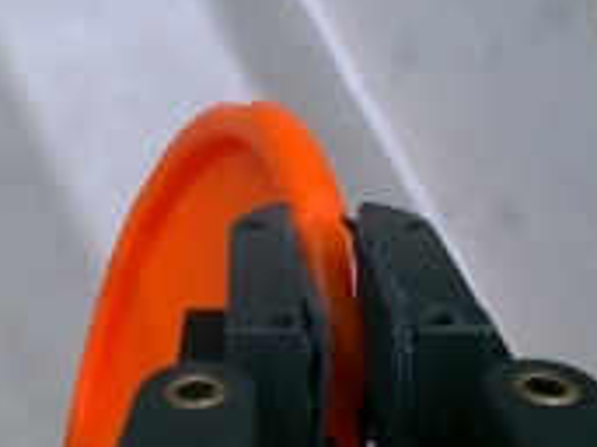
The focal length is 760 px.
how about pixel (553, 284), is it farther than 20 cm from the camera
Yes or no?
yes

Hey, which is nearer the camera, pixel (5, 441) or pixel (378, 99)?
Pixel (5, 441) is closer to the camera.

Quick one: depth of pixel (389, 197)?
43.1 cm, roughly.

Which is closer to the camera if you compare pixel (417, 343) and pixel (33, 347)?
Pixel (417, 343), by the look of it.

For this image, determine the depth of pixel (487, 71).
36.8 cm, roughly.

